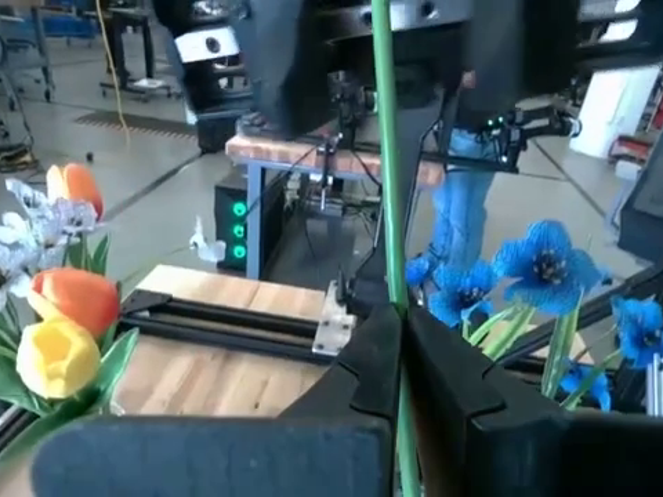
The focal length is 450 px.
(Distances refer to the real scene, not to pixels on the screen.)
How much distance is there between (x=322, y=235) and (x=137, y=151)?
7.403 ft

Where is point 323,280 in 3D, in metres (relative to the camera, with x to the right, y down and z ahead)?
(-0.035, 0.169, 2.336)

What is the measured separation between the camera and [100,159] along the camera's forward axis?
3.84 meters

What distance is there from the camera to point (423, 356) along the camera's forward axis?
0.08 metres

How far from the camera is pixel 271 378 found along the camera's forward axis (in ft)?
2.04

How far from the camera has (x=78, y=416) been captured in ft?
0.96

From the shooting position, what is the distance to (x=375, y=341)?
0.08 meters

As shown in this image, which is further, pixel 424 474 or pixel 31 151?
pixel 31 151

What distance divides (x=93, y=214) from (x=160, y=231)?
2.71 metres

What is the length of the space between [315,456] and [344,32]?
0.529ft

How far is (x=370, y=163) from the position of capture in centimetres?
162.2

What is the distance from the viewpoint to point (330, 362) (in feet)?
2.11

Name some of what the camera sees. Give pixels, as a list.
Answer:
- green flower stem (386, 164)

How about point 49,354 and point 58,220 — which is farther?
point 58,220

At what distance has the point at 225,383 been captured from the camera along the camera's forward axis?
0.61 meters

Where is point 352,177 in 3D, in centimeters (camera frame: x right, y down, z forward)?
(8.2, -26.1, 164.7)

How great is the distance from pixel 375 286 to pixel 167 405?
0.30 meters

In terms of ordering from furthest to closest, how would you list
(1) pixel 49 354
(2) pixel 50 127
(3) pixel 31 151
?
(2) pixel 50 127 → (3) pixel 31 151 → (1) pixel 49 354
